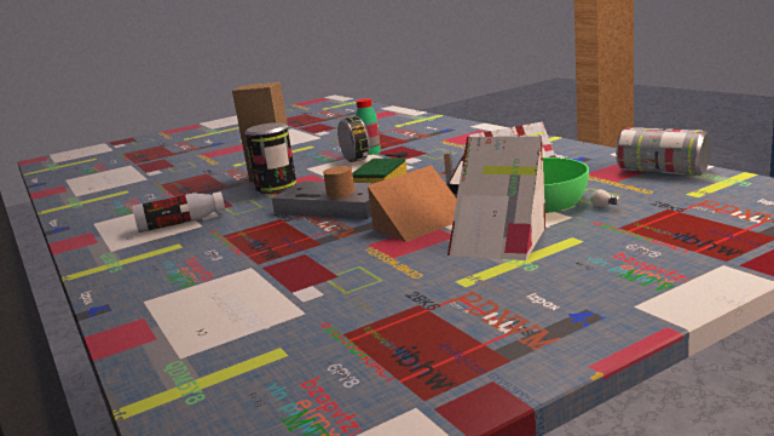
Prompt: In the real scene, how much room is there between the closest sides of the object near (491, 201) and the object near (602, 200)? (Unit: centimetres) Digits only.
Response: 9

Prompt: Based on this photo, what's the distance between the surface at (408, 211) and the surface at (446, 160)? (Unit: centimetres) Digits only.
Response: 18

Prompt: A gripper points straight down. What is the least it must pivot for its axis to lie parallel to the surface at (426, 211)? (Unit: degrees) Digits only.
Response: 50

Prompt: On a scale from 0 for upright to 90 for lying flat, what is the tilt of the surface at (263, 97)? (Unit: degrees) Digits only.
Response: 0

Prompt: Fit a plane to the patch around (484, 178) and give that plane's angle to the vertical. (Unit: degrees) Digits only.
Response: 42

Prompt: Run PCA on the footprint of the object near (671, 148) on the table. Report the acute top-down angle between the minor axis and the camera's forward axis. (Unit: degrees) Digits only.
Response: 39

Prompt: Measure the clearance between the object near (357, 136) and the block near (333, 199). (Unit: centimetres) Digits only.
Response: 17

